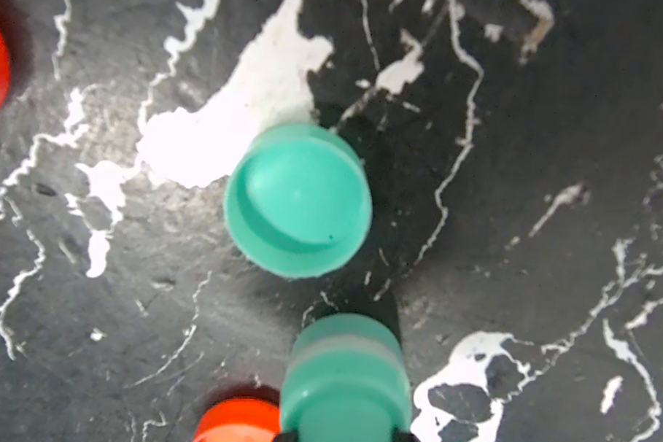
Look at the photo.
1. How much jaw opening does the round teal cap at (297, 200) require, in cm? Return JSON.
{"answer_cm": 2.6}
2. So how far is the round teal cap at (297, 200) from the teal plastic stamp at (345, 378), in cm? Return JSON.
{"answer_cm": 3.2}
